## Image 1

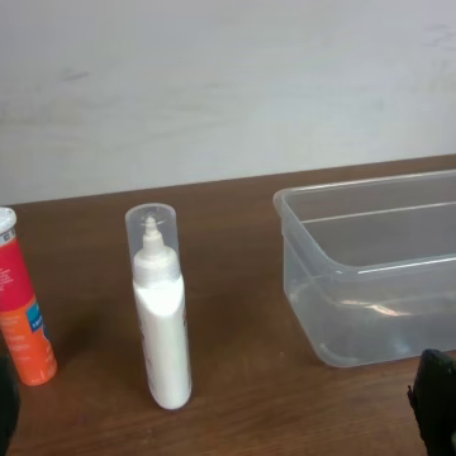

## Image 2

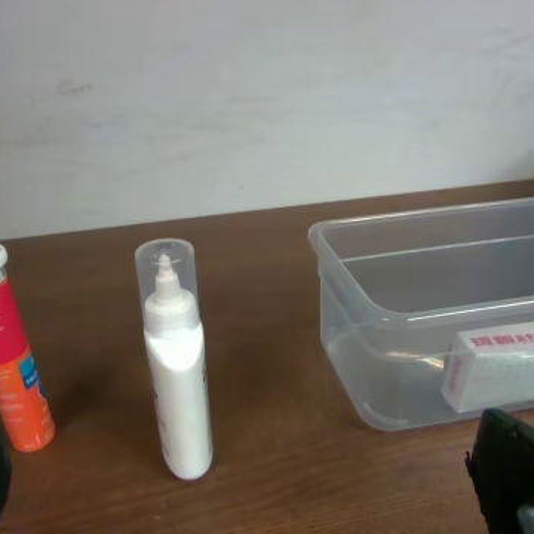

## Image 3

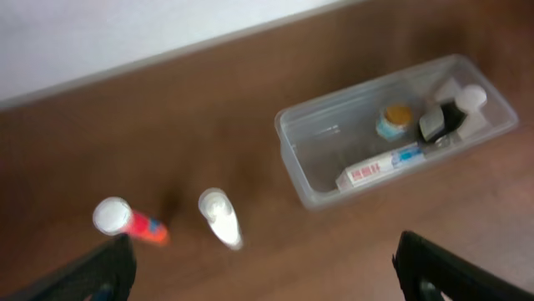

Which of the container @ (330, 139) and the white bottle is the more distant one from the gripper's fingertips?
The container
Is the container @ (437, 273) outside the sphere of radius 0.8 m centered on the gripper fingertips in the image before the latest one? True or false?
False
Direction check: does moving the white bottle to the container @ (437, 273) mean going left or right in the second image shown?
Right
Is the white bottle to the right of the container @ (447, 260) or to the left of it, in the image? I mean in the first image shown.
Left
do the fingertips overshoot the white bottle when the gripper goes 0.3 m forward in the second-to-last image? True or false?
True
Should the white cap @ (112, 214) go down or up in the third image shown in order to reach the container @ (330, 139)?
Up
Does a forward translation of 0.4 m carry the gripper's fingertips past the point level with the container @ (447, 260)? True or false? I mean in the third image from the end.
True
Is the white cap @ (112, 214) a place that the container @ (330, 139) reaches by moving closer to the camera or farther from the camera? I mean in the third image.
Closer
